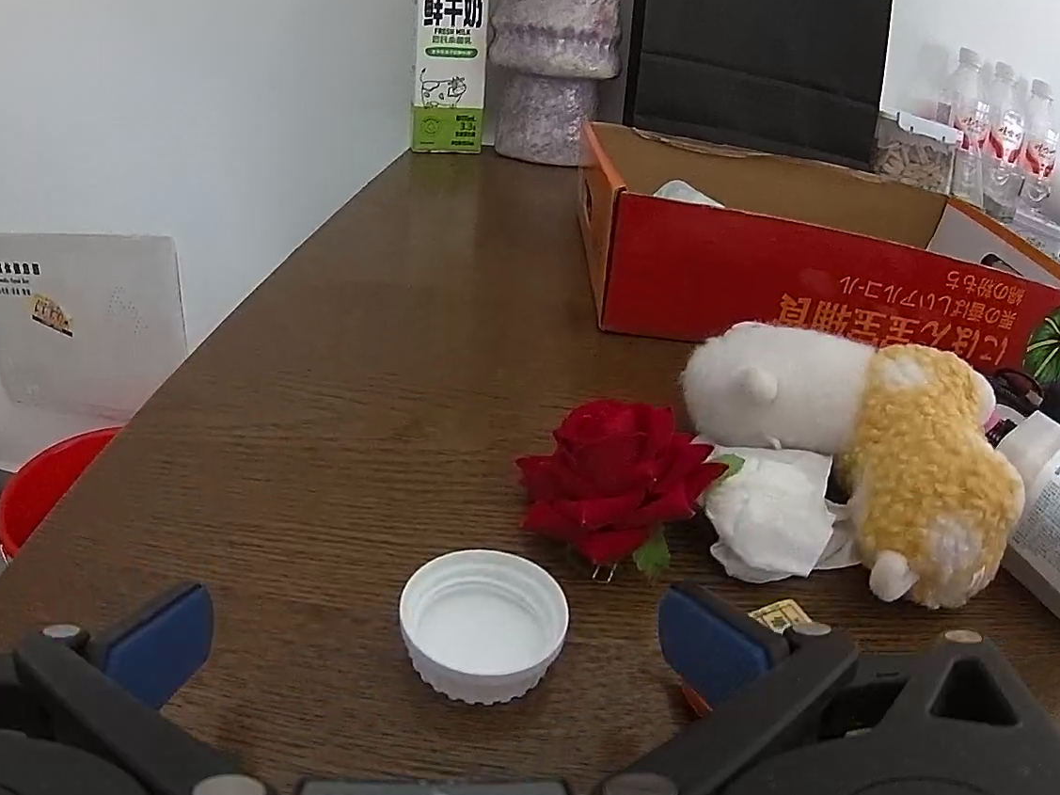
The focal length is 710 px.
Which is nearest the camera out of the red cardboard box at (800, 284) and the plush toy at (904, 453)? Between the plush toy at (904, 453) and the red cardboard box at (800, 284), the nearer to the camera turns out to be the plush toy.
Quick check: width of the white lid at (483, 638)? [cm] The white lid at (483, 638) is approximately 4.2 centimetres in width.
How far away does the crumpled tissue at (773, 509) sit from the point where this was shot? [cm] The depth of the crumpled tissue at (773, 509) is 19.1 centimetres.
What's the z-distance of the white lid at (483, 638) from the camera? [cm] The distance between the lens and the white lid at (483, 638) is 16.5 centimetres.
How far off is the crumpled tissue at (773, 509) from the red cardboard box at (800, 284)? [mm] Measured point to point, the red cardboard box at (800, 284) and the crumpled tissue at (773, 509) are 168 millimetres apart.
